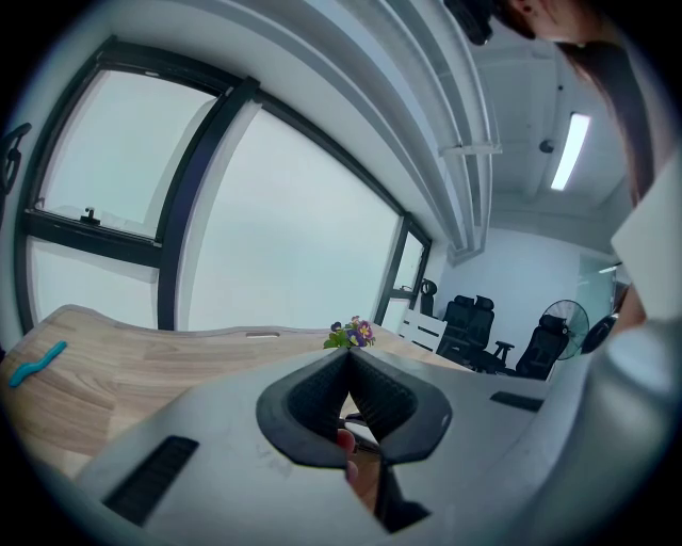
Out of the surface at (279,140) and the surface at (421,188), the one further from the camera is the surface at (421,188).
The z-distance from the camera to the surface at (375,137) is 0.722 metres.
Of the surface at (404,206) and the surface at (216,176), the one with the larger depth is the surface at (404,206).
In the real scene, the surface at (279,140) and the surface at (421,188) are separated by 1.070 metres, point to point.
The estimated depth of the surface at (356,199) from the camera is 1.157 metres.
By my estimate, the surface at (337,237) is 1.115 metres from the camera.
